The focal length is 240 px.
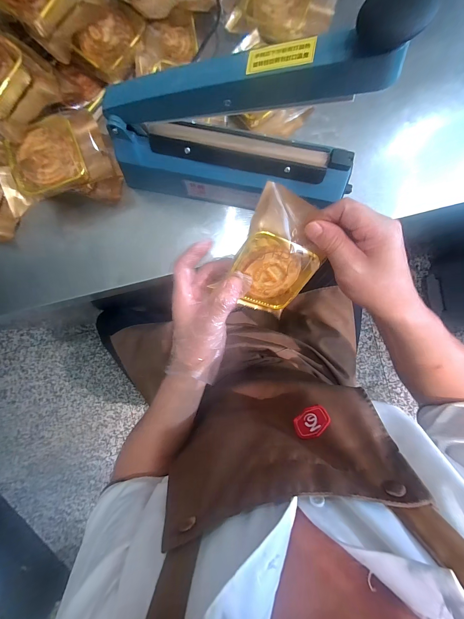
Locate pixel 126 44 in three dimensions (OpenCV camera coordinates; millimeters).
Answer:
(-137, -343, 309)

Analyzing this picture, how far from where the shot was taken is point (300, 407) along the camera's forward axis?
296mm

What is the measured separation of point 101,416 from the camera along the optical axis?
111.4 centimetres

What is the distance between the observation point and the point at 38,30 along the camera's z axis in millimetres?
298

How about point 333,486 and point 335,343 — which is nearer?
point 333,486

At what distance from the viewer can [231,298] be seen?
25.7 centimetres

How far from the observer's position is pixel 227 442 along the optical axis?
10.67 inches

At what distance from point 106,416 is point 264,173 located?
4.051ft

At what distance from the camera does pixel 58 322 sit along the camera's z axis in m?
1.123

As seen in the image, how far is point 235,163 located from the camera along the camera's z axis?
0.963 ft

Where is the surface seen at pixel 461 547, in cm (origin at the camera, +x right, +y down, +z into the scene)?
(15.3, 15.9, 16.0)

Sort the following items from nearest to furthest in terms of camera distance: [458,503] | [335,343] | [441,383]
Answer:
[458,503] → [441,383] → [335,343]

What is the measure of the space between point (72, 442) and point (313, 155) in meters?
1.412

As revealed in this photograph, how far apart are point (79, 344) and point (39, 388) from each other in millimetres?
267

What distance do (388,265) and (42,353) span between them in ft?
4.591

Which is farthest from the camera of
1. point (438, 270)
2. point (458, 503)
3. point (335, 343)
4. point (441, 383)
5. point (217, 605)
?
point (438, 270)

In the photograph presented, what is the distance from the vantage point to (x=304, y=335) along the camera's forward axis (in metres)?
0.564

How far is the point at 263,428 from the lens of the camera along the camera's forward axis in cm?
27.4

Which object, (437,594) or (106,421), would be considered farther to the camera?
(106,421)

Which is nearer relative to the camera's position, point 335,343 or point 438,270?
point 335,343

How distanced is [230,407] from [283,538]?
0.181 metres

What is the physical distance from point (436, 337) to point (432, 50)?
2.015 feet

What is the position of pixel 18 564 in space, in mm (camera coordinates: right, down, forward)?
(-921, 1100, 1031)
